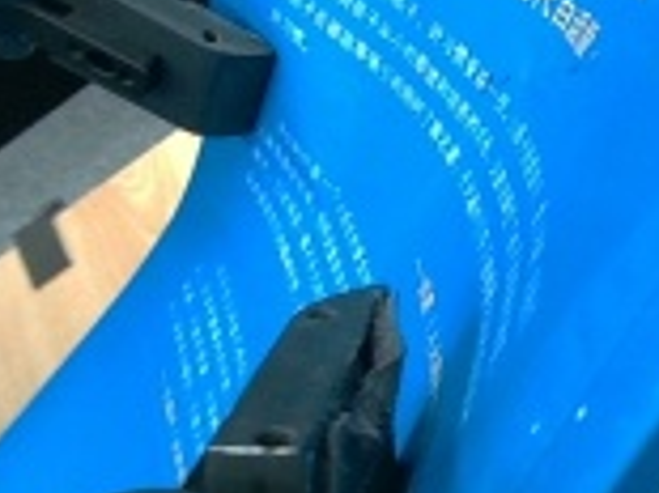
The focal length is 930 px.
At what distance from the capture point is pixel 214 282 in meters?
0.195

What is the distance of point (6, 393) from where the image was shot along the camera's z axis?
1.420ft

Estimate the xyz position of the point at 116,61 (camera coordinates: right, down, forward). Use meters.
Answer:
(-0.038, -0.034, 0.185)

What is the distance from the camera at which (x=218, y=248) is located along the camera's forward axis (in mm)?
198

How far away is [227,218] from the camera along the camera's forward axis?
0.198 metres

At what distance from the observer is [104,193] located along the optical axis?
1.590 ft

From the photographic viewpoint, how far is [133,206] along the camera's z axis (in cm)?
46.8

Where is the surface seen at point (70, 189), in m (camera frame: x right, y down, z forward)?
(-0.405, -0.090, 1.615)

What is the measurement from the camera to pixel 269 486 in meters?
0.071

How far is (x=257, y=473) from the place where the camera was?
0.233 feet

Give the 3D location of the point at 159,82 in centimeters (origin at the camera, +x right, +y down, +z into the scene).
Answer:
(-3.1, -3.1, 18.7)

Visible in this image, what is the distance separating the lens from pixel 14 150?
5.725 ft
